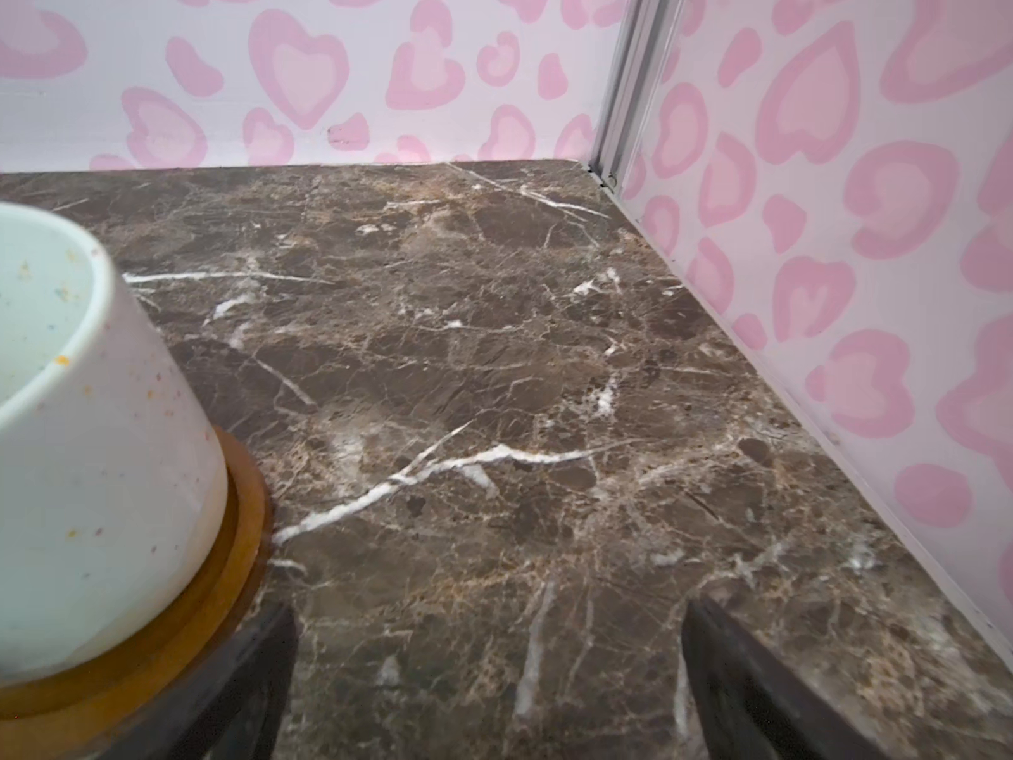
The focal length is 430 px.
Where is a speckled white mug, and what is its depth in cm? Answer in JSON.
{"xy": [57, 484], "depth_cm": 8.5}
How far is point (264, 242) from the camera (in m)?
0.285
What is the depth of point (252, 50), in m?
0.329
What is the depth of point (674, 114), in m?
0.387
